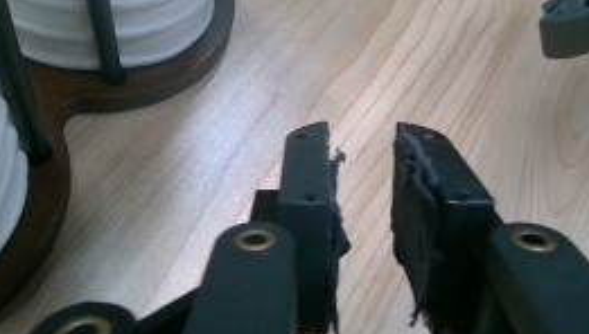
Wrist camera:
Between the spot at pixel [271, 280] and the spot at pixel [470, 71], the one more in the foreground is the spot at pixel [271, 280].
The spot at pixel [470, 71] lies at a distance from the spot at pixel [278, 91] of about 4 inches.
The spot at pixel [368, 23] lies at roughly 9 inches from the camera.
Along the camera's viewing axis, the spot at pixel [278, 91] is 8 inches out.
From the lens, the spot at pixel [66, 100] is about 7 inches away.
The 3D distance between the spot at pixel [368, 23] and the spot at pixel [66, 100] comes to 6 inches.
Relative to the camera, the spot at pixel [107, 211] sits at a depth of 7 inches.
